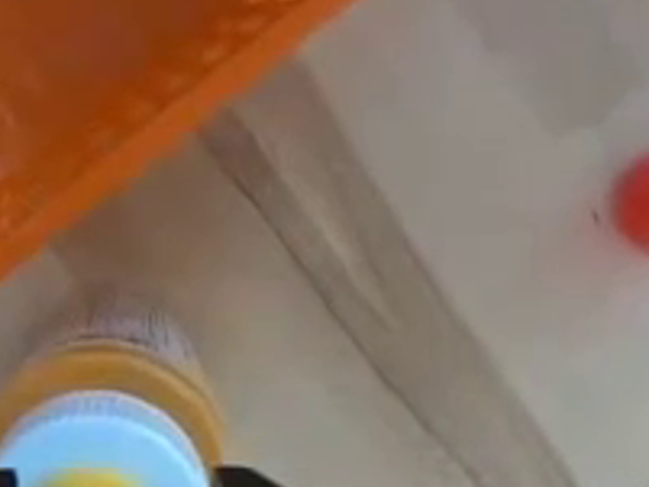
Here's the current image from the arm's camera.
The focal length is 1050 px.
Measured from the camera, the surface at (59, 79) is 20 cm away.
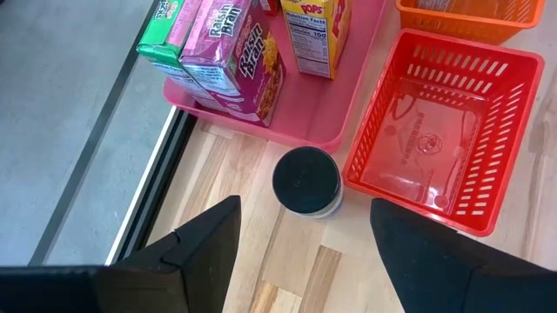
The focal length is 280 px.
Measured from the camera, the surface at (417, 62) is 27 cm away.
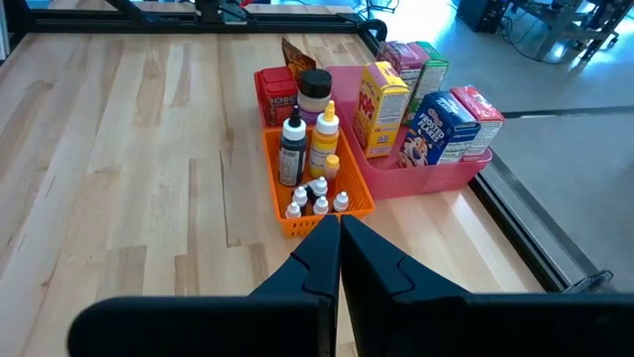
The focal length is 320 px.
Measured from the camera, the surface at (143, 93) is 55 cm away.
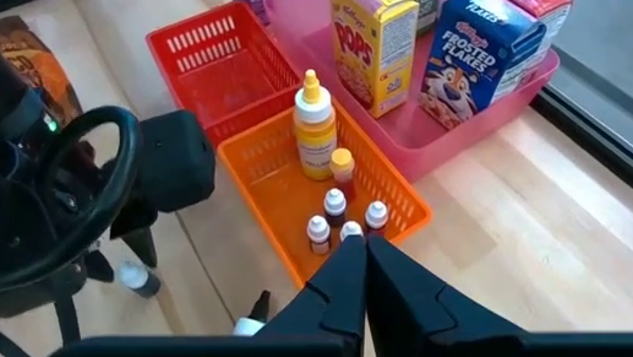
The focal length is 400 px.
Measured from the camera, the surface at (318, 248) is 33 cm away.
